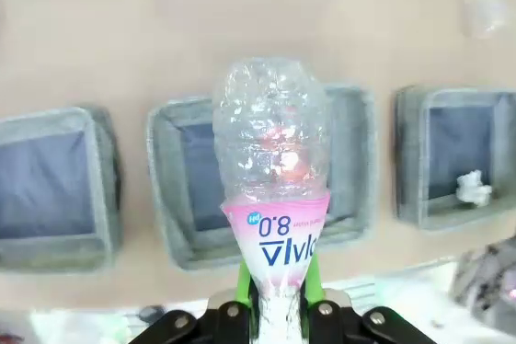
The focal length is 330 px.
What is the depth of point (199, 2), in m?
0.415
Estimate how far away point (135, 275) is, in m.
0.491
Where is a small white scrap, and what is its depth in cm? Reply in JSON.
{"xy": [472, 191], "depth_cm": 52.7}
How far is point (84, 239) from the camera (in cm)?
45.8
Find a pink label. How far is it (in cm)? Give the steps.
Location: (278, 235)
Edges: (276, 202), (285, 285)
Size in pixels = √((285 − 276)² + (285 − 202)²) = 83 px
Actual size ≈ 3.1 cm
Depth = focal length × actual size / size in pixels = 330 × 3.1 / 83 = 12.3 cm
